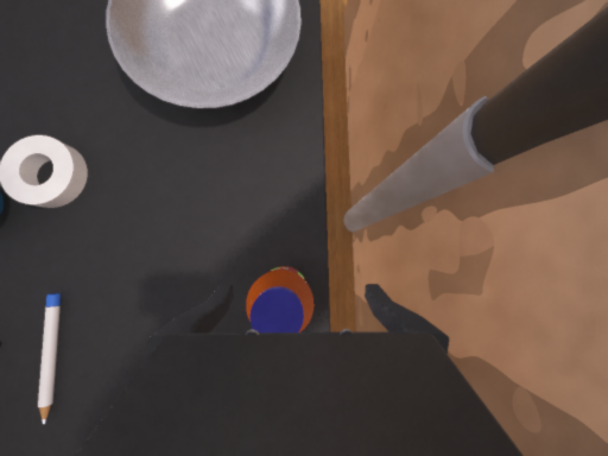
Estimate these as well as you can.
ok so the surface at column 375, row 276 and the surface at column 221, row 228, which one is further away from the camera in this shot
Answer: The surface at column 375, row 276.
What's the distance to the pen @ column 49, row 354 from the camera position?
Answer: Roughly 25.9 cm.
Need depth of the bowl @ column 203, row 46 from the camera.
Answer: Roughly 30.3 cm.
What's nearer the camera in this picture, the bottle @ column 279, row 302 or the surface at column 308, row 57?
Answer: The bottle @ column 279, row 302.
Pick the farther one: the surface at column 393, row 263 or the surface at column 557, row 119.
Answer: The surface at column 393, row 263.
